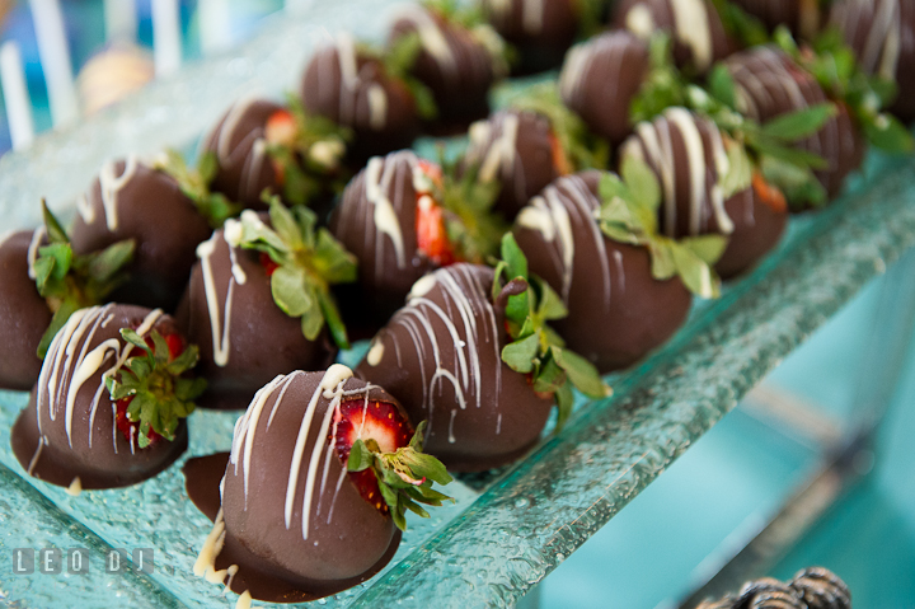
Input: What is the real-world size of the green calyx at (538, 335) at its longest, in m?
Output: ~0.04 metres.
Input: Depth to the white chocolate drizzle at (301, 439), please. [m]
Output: ~0.28 metres.
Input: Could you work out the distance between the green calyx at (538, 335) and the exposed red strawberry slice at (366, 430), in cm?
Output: ~4 centimetres.
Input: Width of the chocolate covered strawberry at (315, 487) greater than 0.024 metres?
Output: Yes.
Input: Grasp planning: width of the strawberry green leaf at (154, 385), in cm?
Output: ~2 centimetres.
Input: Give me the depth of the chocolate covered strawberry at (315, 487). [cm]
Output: ~28 centimetres.
